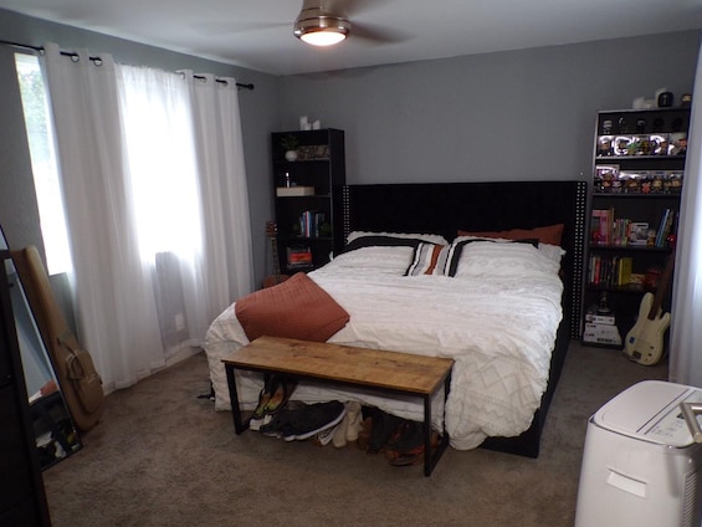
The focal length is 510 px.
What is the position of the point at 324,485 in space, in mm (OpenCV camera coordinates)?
(-114, 976, 2231)

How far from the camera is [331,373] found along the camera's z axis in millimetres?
2275

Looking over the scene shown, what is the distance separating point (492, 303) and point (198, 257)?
2.25m

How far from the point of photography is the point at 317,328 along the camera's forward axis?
8.89ft

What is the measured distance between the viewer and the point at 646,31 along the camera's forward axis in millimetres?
3460

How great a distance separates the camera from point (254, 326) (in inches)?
111

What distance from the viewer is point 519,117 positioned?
4021mm

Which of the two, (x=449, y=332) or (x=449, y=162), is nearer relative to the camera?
(x=449, y=332)

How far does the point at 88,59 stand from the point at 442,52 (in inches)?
97.4

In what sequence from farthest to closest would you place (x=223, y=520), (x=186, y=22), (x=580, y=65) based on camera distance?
(x=580, y=65) → (x=186, y=22) → (x=223, y=520)

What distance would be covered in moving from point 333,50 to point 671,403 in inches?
129

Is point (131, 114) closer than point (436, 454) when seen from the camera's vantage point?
No

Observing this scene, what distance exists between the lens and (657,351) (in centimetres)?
337

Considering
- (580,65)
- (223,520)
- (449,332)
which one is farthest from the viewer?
(580,65)

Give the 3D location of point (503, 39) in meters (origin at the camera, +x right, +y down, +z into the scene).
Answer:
(1.07, -1.57, 3.60)

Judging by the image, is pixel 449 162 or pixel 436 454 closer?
pixel 436 454

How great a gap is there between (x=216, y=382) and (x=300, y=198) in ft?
7.91

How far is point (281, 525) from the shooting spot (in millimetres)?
1998

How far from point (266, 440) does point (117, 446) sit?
2.54 feet

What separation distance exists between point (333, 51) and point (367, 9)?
1.07 m

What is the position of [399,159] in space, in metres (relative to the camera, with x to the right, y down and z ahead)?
(0.43, -0.91, 4.51)

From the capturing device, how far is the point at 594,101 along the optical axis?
378cm

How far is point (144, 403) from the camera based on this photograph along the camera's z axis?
311cm
